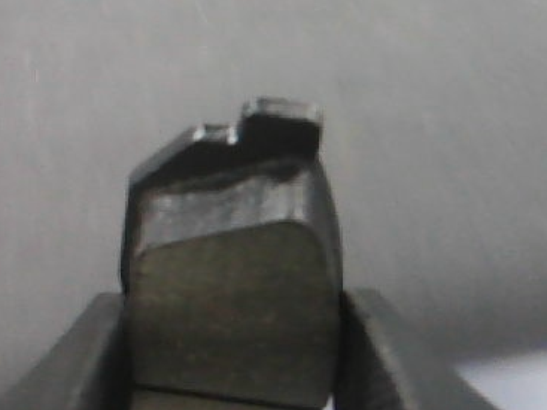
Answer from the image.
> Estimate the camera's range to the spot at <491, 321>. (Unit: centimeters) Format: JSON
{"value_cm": 35.5}
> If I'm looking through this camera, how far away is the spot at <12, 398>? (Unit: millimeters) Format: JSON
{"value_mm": 87}
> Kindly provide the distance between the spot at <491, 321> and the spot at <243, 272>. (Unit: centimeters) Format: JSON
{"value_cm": 27.2}
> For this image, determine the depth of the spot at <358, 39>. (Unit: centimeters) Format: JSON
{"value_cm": 50.3}
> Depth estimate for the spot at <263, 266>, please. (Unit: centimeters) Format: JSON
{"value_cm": 10.7}
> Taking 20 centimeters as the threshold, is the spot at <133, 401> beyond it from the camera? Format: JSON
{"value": false}
